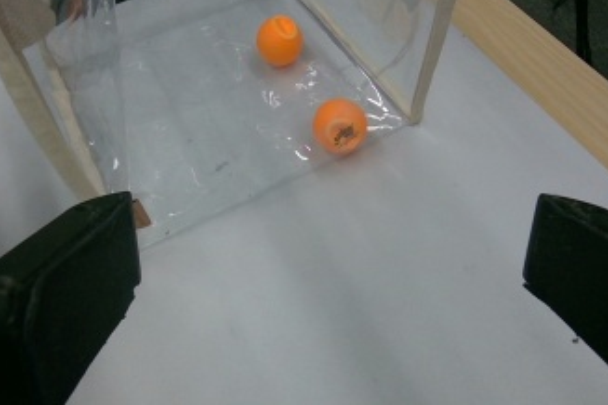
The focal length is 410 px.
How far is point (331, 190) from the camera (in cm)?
30.0
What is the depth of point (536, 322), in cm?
25.3
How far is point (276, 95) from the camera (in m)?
0.344
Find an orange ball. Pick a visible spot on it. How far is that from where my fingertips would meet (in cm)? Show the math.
Where the fingertips would meet: at (328, 205), depth ≈ 11.2 cm
Orange ball: at (279, 38), depth ≈ 34.3 cm
Ahead = object depth − fingertip depth = 34.3 − 11.2 = 23.1 cm
Right of the fingertips ≈ -2.3 cm
Down from the fingertips ≈ -12.8 cm
Distance = √(ahead² + right² + down²) = √(23.1² + (-2.3)² + (-12.8)²) = 26.5 cm
